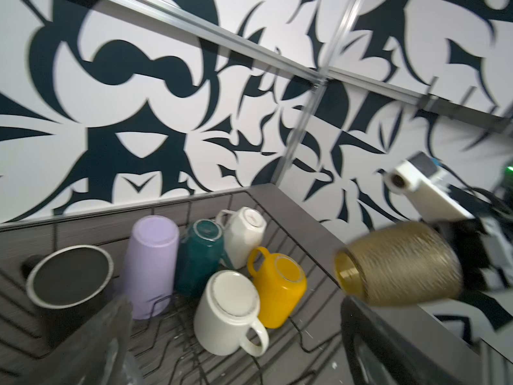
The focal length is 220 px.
Of the white mug at pixel (229,308) and the black mug at pixel (69,289), how many sit further left in the photo than the black mug at pixel (69,289): none or one?
None.
Which way would a fan aimed from the white mug at pixel (229,308) at the lilac tumbler push the air, right or left as seen by the camera?
Left.
Looking from the camera, where would a wedge on the lilac tumbler stop it from drifting sideways into the black mug at pixel (69,289), left or right?
Left.
